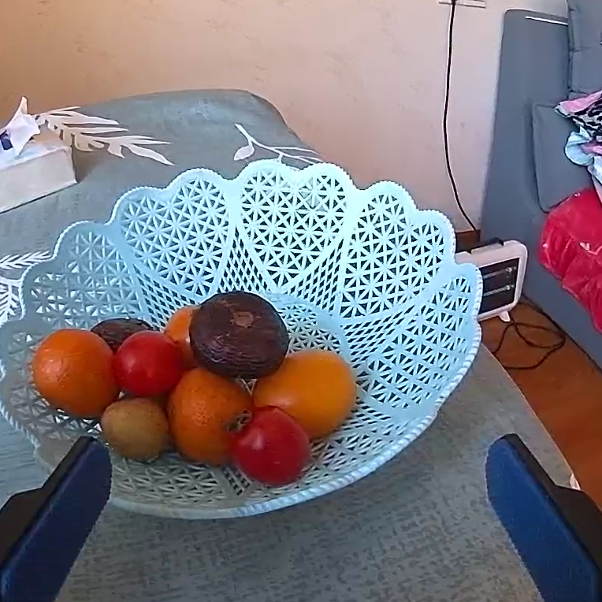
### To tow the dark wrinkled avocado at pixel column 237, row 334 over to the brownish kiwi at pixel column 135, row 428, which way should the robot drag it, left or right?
left

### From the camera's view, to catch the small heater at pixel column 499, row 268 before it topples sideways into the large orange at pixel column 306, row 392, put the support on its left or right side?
left

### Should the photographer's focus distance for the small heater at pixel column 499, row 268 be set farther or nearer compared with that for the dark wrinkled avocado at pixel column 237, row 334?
farther

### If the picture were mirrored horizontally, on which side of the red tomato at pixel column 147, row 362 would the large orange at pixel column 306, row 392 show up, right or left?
left

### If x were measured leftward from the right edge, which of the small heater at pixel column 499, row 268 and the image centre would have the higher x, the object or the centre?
the centre

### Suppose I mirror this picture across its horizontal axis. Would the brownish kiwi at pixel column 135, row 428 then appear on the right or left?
left

